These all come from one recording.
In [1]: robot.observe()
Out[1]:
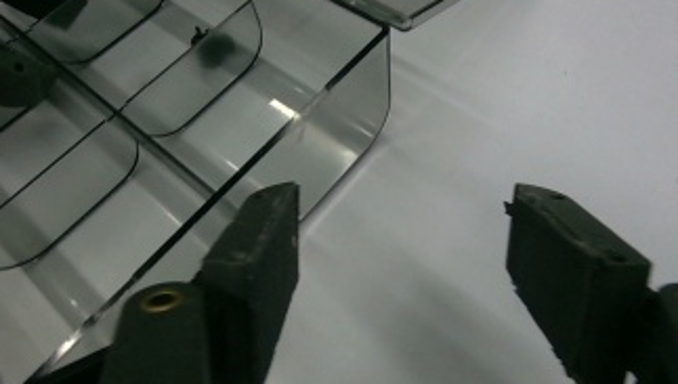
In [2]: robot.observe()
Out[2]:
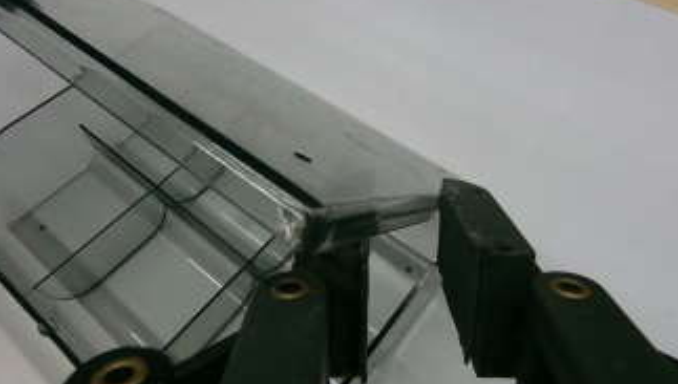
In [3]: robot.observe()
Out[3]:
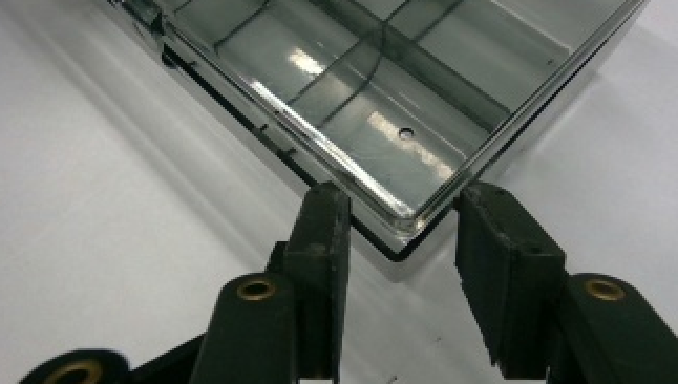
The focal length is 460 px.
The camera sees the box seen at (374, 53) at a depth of 163 mm.
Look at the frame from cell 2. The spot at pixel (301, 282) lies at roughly 75 mm from the camera.
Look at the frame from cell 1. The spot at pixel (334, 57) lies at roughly 176 mm from the camera.
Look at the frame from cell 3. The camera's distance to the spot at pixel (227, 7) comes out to 178 mm.
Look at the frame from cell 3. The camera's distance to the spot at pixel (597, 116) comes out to 161 mm.
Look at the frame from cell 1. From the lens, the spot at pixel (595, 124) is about 149 mm away.
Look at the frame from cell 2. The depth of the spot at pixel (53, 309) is 204 mm.
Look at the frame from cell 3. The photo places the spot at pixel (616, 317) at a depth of 61 mm.
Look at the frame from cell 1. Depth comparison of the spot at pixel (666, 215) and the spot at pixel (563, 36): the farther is the spot at pixel (563, 36).
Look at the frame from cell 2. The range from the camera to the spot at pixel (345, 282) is 80 mm.
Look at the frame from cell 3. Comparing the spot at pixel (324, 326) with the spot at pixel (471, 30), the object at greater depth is the spot at pixel (471, 30).
